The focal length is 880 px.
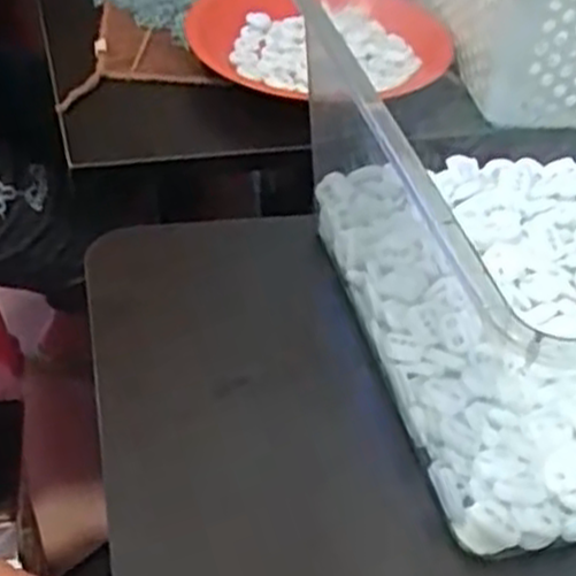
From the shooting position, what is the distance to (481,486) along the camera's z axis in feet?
1.226

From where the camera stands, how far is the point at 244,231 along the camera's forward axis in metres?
0.527

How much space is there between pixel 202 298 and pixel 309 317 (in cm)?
5.9

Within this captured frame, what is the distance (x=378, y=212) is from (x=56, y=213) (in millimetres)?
515

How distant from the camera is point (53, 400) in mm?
1562

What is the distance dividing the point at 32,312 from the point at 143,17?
30.58 inches

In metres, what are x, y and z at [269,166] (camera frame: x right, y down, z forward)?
(-0.015, -0.099, 0.735)

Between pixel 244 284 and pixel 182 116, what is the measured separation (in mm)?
276

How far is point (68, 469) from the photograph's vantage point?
5.345ft

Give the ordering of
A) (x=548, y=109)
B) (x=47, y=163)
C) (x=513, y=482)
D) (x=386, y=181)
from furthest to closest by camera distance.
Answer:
(x=47, y=163)
(x=548, y=109)
(x=386, y=181)
(x=513, y=482)

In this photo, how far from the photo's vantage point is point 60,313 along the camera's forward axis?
1.429 m

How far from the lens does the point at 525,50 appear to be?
59.6 centimetres

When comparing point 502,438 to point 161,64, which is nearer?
point 502,438

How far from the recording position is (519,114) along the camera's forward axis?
63.5 cm

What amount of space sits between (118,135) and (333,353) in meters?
0.370

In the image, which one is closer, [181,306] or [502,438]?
[502,438]

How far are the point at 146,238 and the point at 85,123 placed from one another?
0.240m

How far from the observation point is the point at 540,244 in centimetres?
49.8

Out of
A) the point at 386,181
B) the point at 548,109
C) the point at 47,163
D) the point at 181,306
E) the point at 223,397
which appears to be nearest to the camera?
the point at 223,397

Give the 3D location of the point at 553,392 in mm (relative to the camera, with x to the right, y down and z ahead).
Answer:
(126, 50, 412)

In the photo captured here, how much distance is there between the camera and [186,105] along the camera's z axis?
69.2cm

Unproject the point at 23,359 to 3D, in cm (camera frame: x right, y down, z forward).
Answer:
(-45.4, 12.4, 150.8)

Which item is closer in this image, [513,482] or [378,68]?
[513,482]
